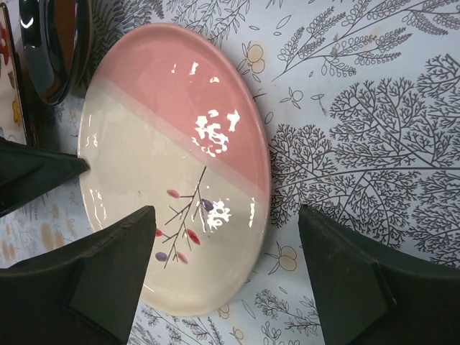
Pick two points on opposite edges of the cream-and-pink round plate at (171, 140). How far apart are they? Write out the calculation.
True size: about 20.1 cm
Opposite edges: (164, 24), (184, 315)
Size in pixels = sqrt((184 - 164)^2 + (315 - 24)^2) = 292 px
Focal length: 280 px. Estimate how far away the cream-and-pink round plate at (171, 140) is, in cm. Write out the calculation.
Distance = focal length * true size / size in pixels = 280 * 20.1 / 292 = 19.3 cm
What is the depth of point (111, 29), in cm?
23.9
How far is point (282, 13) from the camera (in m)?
0.147
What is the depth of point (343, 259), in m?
0.092
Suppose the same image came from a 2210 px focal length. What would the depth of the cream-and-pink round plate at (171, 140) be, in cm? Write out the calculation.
Distance = focal length * true size / size in pixels = 2210 * 20.1 / 292 = 152.1 cm
